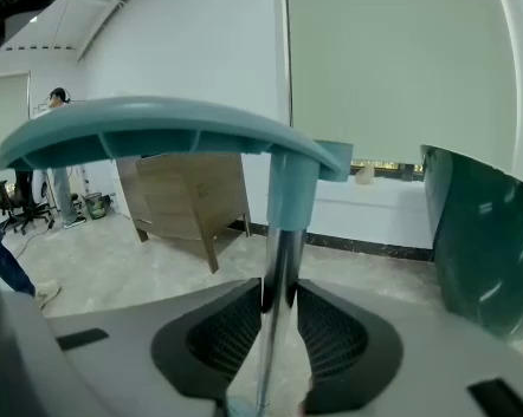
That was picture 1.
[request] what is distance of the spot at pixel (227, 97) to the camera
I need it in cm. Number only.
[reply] 103.5
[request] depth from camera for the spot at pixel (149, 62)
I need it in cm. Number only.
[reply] 123.6
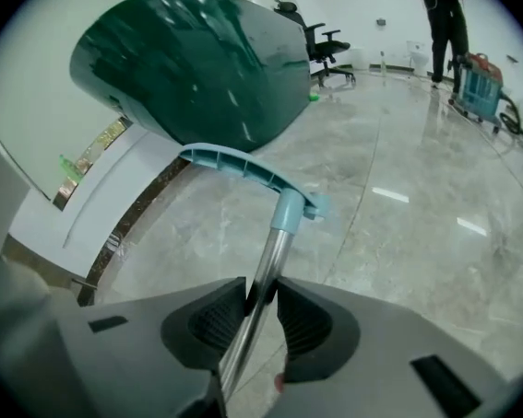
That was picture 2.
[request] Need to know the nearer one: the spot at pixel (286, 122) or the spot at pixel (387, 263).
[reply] spot at pixel (387, 263)
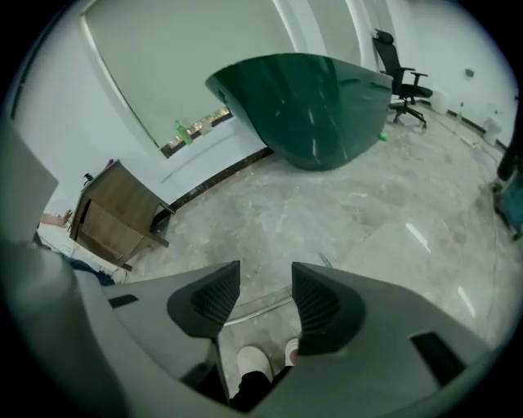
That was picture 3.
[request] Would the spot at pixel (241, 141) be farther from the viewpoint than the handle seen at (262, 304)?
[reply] yes
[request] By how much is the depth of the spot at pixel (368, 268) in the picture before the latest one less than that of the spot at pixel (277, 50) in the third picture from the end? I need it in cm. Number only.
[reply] 59.4
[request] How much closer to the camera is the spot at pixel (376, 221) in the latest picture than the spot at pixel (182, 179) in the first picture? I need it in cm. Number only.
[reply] 34.6
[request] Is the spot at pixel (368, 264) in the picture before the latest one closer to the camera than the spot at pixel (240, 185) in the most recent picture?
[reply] yes
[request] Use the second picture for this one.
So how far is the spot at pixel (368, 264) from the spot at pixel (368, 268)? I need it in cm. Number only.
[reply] 0.9
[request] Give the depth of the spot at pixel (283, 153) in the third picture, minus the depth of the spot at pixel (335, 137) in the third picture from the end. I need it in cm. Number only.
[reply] -29.9
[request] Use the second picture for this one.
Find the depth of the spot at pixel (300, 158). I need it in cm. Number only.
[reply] 48.0
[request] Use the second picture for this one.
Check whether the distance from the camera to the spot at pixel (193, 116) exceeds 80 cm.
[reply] no
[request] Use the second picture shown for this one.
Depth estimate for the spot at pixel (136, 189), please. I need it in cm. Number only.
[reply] 70.2
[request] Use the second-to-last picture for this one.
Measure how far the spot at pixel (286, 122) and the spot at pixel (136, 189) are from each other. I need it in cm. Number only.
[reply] 96.2
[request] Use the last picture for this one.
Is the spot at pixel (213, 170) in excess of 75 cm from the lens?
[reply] yes
